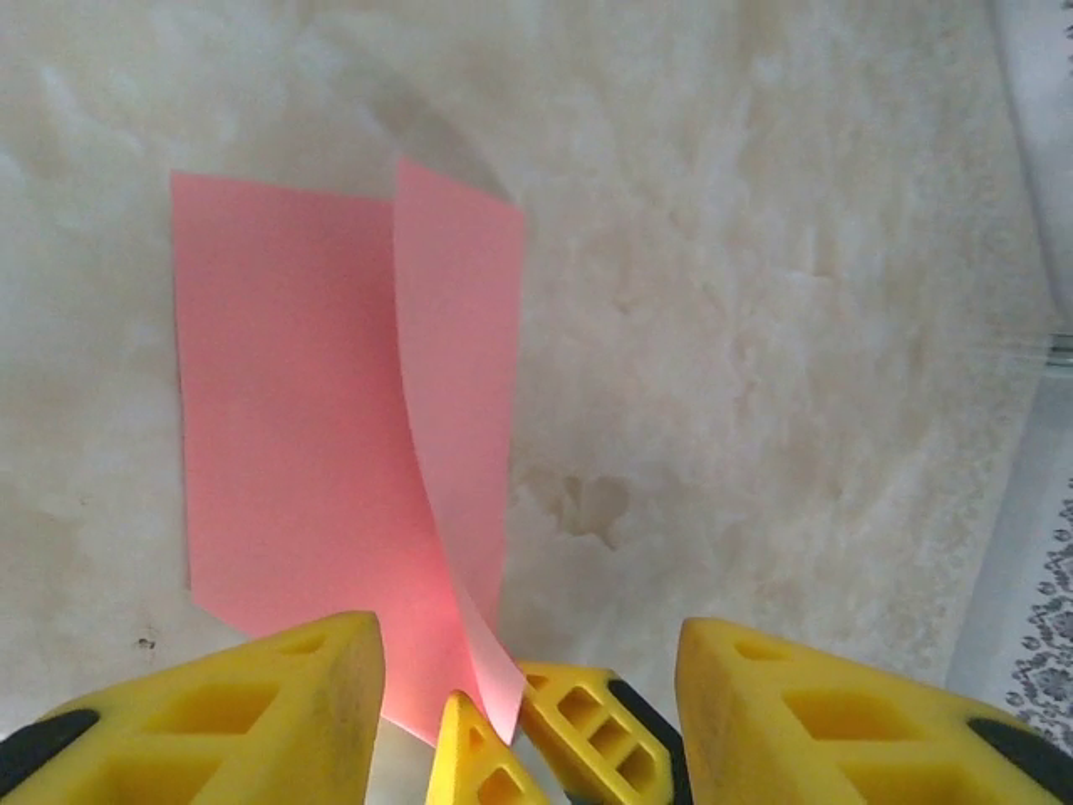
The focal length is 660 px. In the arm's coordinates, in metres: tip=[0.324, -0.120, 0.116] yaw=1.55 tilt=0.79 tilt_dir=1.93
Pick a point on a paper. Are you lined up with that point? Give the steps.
Paper: at (347, 326)
Spot straight below the gripper: (255, 486)
Gap right in the image: about 0.027 m
Gap up in the image: about 0.040 m
Image right, in the arm's axes = (cos(yaw), sin(yaw)) = (cos(1.55), sin(1.55)) = (0.021, 1.000)
Image up, in the arm's axes = (-sin(yaw), cos(yaw)) = (-1.000, 0.021)
Move = gap right * image right + gap up * image up = 0.027 * (0.021, 1.000) + 0.040 * (-1.000, 0.021) = (-0.039, 0.028) m
Goal = tip + move = (0.324, -0.120) + (-0.039, 0.028) = (0.285, -0.092) m
Distance to move = sqrt((-0.039)^2 + 0.028^2) = 0.048 m
Lined up (within 0.02 m)? 0.048 >= 0.02, so no
